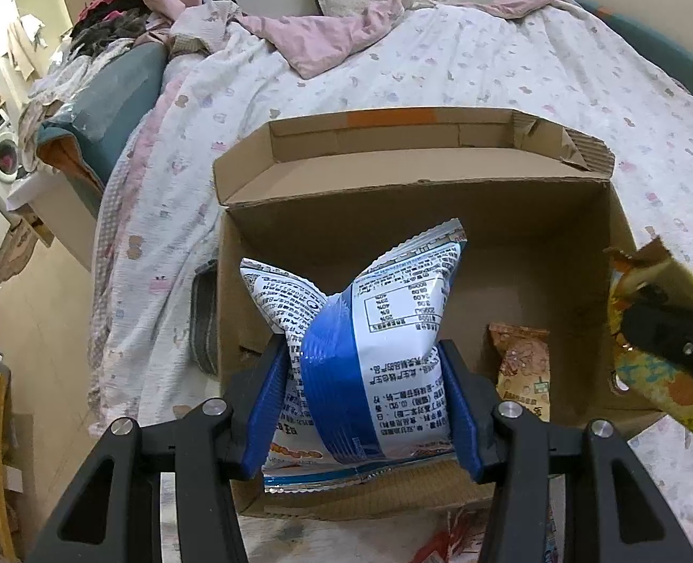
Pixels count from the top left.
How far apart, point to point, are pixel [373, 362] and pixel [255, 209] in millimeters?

137 millimeters.

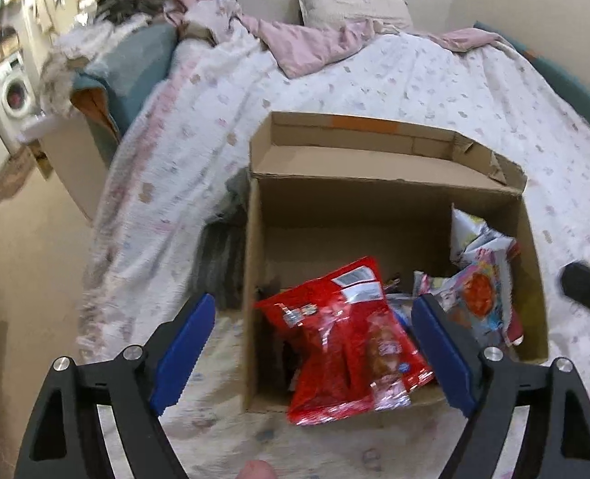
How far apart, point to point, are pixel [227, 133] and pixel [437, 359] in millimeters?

464 millimeters.

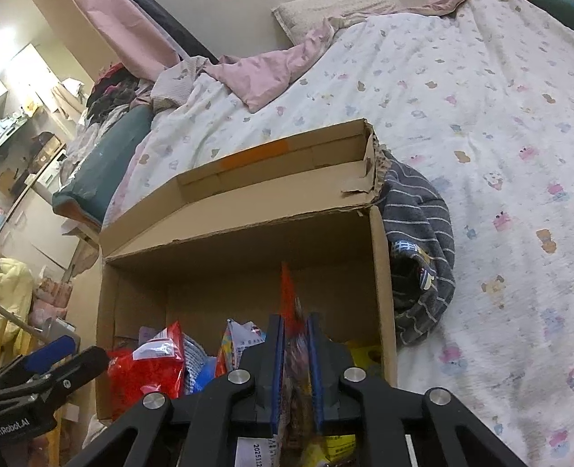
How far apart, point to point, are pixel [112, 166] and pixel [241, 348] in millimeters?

601 millimeters.

